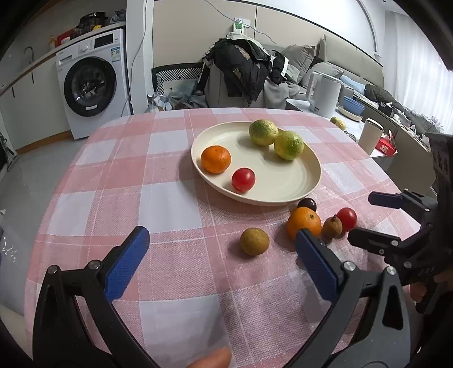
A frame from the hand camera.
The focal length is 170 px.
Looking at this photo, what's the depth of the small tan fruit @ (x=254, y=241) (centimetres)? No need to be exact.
17 cm
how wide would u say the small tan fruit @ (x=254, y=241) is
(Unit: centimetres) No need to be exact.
3 cm
